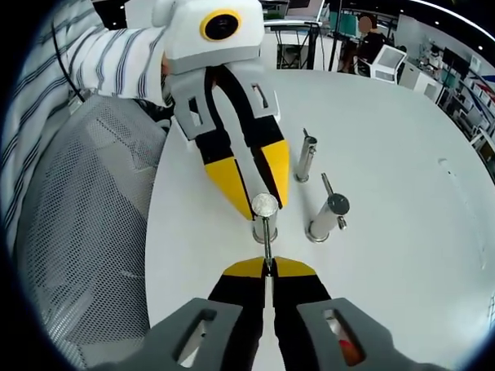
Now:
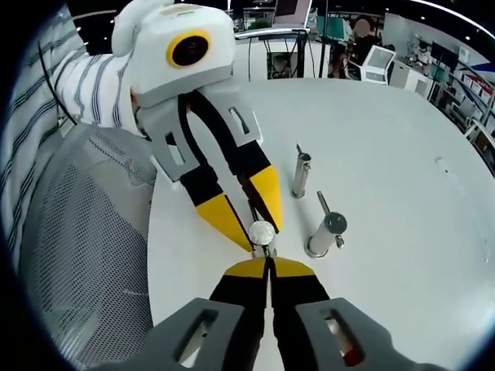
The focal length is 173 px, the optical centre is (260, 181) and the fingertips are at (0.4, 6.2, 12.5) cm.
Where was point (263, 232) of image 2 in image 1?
[267, 204]
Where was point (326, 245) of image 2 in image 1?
[327, 228]
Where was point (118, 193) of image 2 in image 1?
[121, 172]
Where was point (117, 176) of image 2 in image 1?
[121, 156]
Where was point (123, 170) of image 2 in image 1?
[128, 151]
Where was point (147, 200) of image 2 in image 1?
[149, 181]
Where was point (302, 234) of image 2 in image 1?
[304, 218]
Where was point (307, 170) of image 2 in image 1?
[313, 153]
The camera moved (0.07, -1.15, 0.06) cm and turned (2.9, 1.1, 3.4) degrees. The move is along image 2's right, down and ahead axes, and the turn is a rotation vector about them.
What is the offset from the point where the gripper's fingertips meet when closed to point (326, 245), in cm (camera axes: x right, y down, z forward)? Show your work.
Same point in image 1: (327, 228)
Lens distortion: too large to triangulate
Estimated depth: about 13.4 cm
Right of the camera: about 5.7 cm
Down from the camera: about 5.4 cm
From the fingertips = (right, down, depth) - fingertips = (5.7, 5.4, 13.4) - (0.4, 6.2, 12.5) = (5.3, -0.8, 0.9) cm
Is that point where the fingertips would close? no
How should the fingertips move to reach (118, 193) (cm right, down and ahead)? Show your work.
Same point in image 1: (121, 172)
Lens distortion: too large to triangulate
Estimated depth: about 19.7 cm
Right of the camera: about -21.5 cm
Down from the camera: about 1.8 cm
From the fingertips = (right, down, depth) - fingertips = (-21.5, 1.8, 19.7) - (0.4, 6.2, 12.5) = (-21.9, -4.4, 7.2) cm
Is that point where the fingertips would close? no
